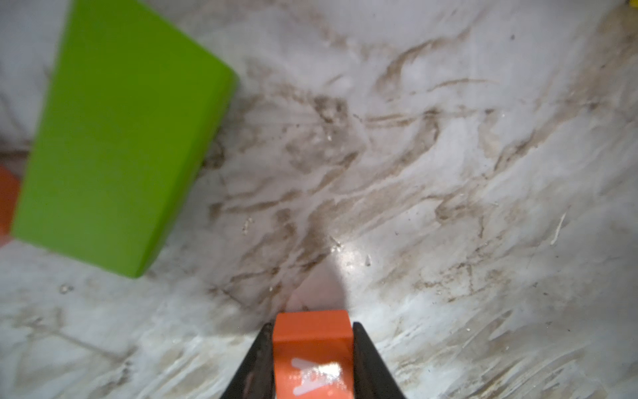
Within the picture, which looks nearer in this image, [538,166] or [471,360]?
[538,166]

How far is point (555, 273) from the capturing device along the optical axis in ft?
0.40

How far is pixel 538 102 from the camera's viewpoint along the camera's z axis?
0.275 feet

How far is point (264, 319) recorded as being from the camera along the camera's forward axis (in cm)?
9.6

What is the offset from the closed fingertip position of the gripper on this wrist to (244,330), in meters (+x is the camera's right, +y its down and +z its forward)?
(-0.031, -0.001, 0.001)

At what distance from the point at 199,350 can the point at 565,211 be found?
178mm

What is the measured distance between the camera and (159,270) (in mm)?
80

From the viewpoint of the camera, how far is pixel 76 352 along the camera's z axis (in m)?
0.09

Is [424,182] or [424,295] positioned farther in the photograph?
[424,295]

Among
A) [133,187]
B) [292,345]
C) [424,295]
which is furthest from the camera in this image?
[424,295]

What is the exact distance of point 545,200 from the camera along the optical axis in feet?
0.33

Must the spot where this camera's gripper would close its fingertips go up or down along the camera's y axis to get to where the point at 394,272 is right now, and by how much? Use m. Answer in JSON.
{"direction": "up", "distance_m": 0.023}

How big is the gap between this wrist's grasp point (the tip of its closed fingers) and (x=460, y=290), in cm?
7.6

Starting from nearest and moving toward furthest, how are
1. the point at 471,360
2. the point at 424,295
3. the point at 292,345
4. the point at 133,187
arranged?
the point at 133,187
the point at 292,345
the point at 424,295
the point at 471,360

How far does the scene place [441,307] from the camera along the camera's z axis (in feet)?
0.38

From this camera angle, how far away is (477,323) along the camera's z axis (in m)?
0.12

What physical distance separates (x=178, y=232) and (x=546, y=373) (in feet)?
0.82

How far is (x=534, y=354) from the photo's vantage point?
0.15m

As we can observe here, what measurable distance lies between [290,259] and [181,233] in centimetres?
4.0

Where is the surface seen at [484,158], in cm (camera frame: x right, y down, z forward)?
(6.7, -1.7, 8.8)

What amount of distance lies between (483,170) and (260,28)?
0.306ft

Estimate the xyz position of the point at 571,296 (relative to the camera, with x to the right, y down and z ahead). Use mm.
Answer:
(152, 50, 132)

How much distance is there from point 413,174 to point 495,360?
0.463 feet

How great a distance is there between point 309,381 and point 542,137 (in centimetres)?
12.6

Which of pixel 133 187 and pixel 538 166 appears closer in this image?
pixel 133 187

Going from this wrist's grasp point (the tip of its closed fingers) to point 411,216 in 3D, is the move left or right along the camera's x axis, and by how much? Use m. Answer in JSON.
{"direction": "right", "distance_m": 0.039}

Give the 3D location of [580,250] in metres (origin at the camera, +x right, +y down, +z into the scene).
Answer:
(0.141, 0.022, 0.119)
